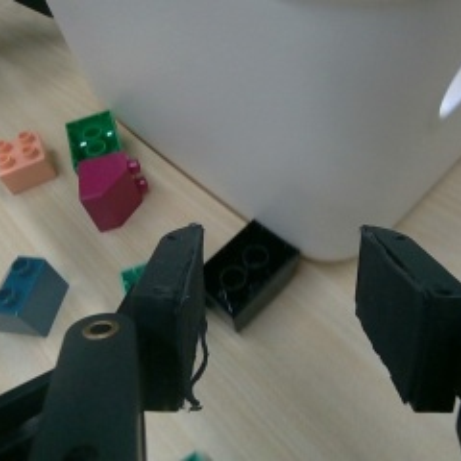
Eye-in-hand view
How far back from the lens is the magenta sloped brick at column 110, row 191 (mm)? The depth is 235mm.
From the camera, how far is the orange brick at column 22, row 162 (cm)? About 26.9cm.
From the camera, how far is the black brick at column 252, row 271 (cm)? Its depth is about 20.6cm.
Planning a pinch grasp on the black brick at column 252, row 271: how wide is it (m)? I'd put it at 0.046m.
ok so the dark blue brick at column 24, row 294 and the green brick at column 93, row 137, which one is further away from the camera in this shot The green brick, it's more distant.
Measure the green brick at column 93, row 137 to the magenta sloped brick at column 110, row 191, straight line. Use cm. I'd say 5.9cm.
